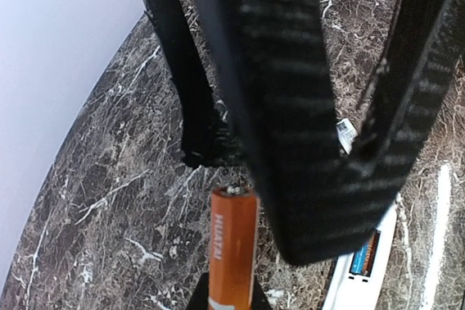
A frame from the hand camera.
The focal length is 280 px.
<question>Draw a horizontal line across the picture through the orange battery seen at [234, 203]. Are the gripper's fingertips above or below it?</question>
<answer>Below.</answer>
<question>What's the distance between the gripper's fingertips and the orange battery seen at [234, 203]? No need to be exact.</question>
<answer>6 cm.</answer>
